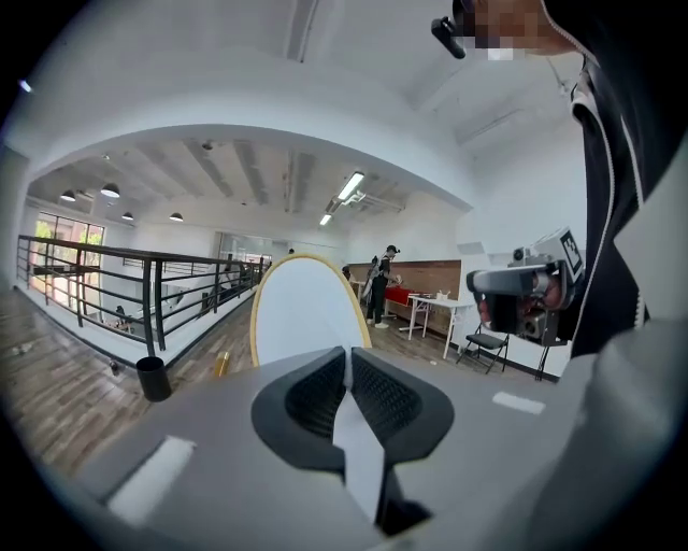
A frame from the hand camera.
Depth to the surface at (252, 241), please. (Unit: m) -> around 5.806 metres
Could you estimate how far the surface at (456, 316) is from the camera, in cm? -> around 195.3 centimetres
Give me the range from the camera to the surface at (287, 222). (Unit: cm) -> around 588.1 centimetres
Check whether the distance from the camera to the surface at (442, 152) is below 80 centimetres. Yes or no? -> no
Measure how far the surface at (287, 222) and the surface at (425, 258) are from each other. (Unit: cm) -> around 503.3 centimetres
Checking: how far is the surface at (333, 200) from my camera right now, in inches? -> around 153.2 inches
